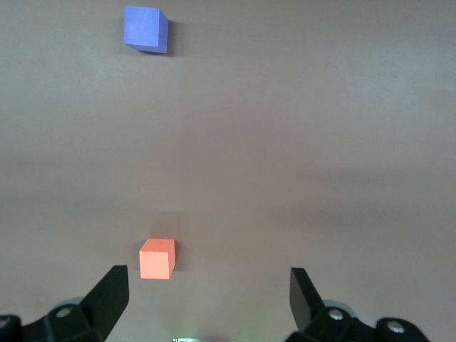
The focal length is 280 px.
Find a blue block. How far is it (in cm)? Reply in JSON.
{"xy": [144, 23], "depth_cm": 45.8}
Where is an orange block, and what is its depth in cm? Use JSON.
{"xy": [157, 256], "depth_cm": 56.7}
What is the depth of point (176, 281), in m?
0.648
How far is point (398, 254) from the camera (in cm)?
62.1
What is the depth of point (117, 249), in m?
0.629
